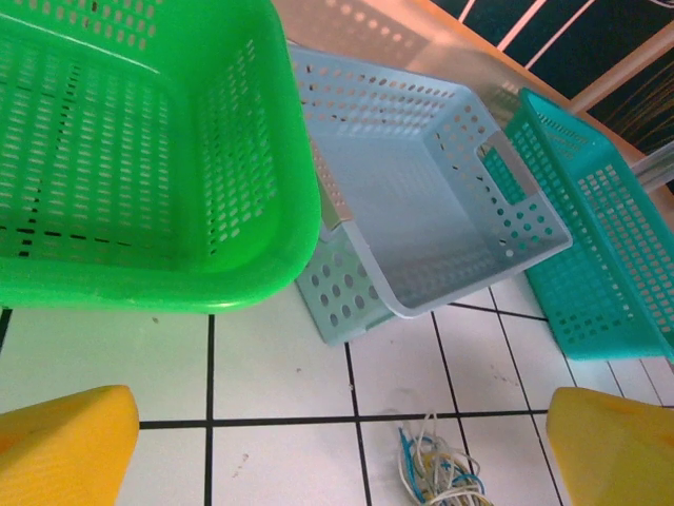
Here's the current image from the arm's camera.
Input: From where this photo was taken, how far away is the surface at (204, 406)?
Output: 0.23 m
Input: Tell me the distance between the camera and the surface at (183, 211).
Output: 0.27 m
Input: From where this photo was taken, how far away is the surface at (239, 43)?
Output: 0.28 m
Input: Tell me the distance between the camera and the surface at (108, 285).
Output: 0.14 m
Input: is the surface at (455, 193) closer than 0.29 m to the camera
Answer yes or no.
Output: no
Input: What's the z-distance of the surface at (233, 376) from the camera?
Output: 0.24 m
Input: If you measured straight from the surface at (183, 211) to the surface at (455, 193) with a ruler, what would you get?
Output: 0.33 m
